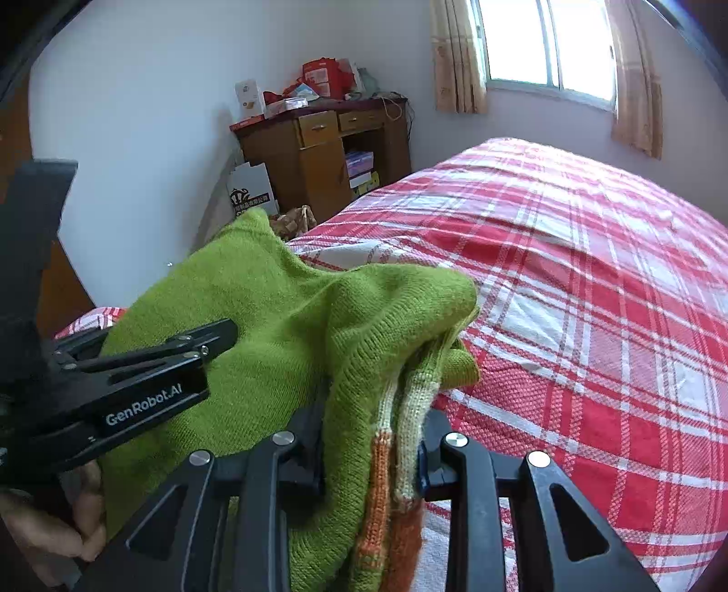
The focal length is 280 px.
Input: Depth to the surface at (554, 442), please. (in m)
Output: It's roughly 0.099 m from the lens.
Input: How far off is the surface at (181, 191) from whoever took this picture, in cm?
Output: Roughly 116.8 cm.
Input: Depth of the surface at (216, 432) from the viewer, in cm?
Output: Roughly 10.0 cm.
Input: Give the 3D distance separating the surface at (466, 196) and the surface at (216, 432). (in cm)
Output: Close to 34.8 cm.
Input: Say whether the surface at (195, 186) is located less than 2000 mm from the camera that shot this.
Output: yep
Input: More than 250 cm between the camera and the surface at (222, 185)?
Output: nope
